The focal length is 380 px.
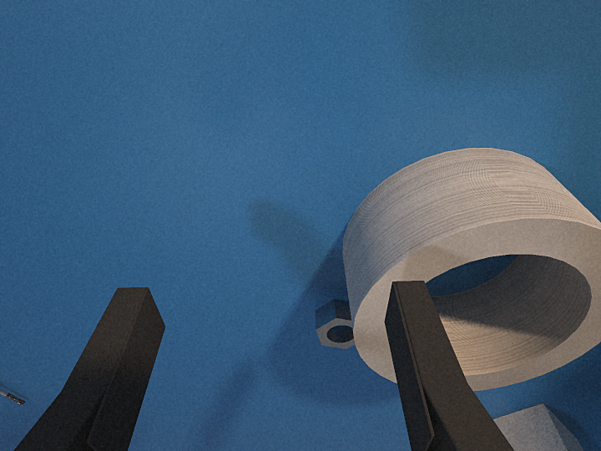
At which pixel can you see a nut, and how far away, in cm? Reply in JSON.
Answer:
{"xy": [331, 318], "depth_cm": 20.5}

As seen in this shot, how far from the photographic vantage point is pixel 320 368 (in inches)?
10.16

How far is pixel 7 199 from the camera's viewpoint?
0.171m

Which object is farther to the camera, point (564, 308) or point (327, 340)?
point (327, 340)

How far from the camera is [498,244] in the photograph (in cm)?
12.5

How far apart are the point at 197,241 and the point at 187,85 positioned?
7.7 cm

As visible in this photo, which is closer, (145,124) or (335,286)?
(145,124)

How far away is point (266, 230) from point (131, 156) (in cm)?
6.7

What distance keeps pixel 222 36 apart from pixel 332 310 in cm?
14.3

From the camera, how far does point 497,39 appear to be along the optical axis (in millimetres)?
131

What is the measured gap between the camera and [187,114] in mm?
147

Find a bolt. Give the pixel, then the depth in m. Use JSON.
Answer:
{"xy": [12, 397], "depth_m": 0.271}

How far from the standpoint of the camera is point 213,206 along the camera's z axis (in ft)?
0.570

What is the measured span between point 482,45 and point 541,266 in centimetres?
10.5

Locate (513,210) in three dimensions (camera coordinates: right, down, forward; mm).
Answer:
(69, -5, 122)

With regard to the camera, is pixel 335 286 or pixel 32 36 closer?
pixel 32 36

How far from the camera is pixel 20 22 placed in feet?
0.415

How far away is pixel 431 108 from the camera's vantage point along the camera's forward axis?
5.73 inches

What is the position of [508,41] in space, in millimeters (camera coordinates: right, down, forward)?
(72, -64, 131)
